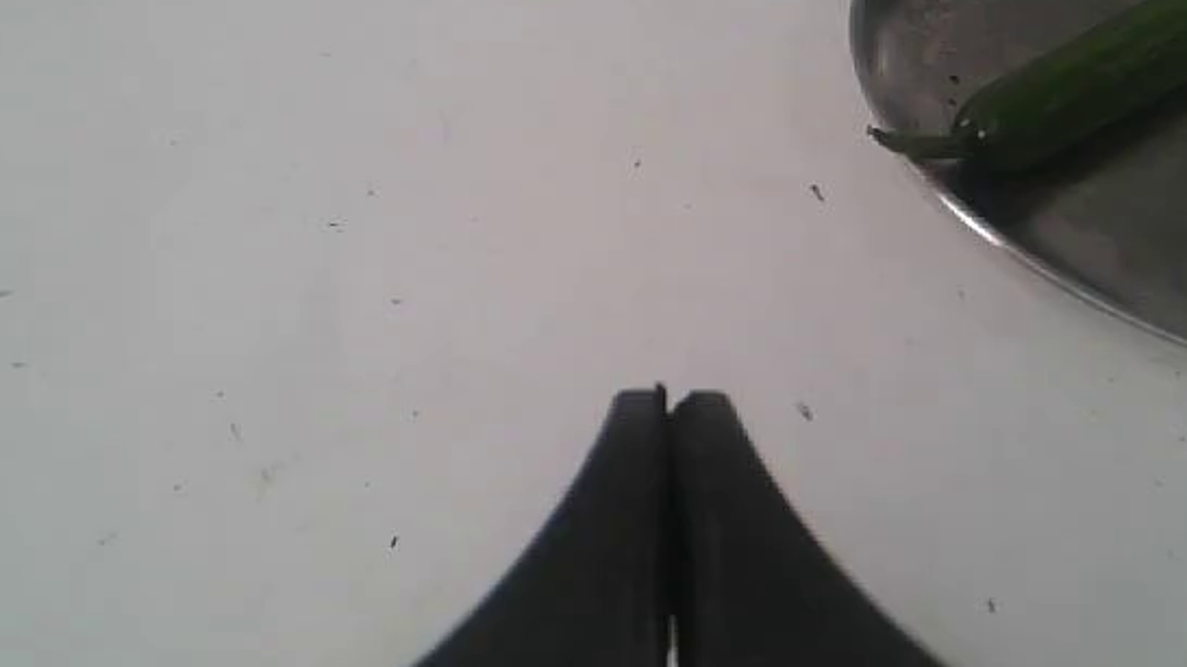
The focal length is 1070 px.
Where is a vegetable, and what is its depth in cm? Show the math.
Pixel: (1107, 70)
Edges: (1065, 44), (1105, 128)
Apparent span = √((1105 − 1065)² + (128 − 44)²) = 93 px
Physical span ≈ 2.8 cm
Depth = focal length × physical span / apparent span = 1070 × 2.8 / 93 = 32.2 cm
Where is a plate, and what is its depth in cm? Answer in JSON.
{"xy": [1183, 255], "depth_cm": 28.0}
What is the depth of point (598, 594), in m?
0.077
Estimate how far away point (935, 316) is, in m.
0.269
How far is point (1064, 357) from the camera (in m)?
0.259
